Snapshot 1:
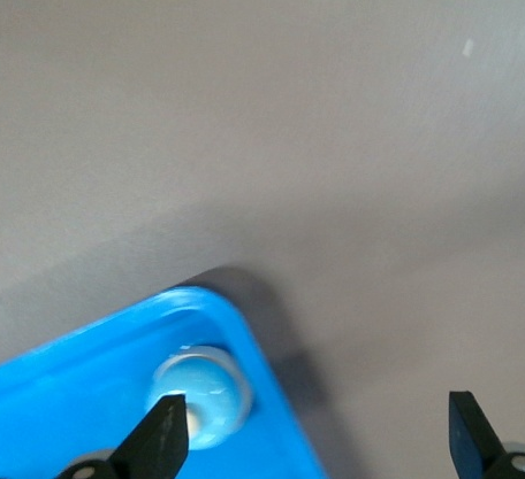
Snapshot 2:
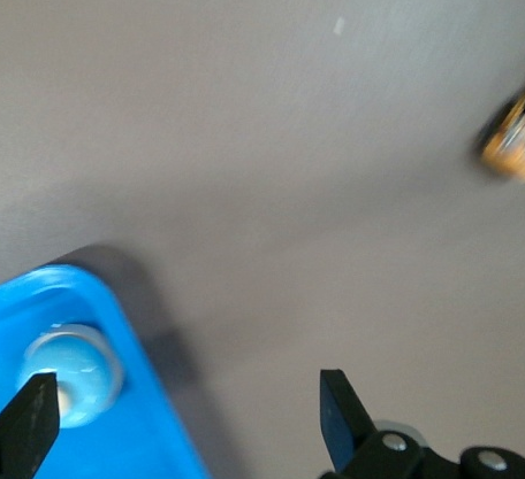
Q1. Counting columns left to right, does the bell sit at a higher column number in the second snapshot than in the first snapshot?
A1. No

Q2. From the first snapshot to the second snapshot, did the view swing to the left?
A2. No

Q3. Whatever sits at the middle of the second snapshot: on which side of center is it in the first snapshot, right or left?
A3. Right

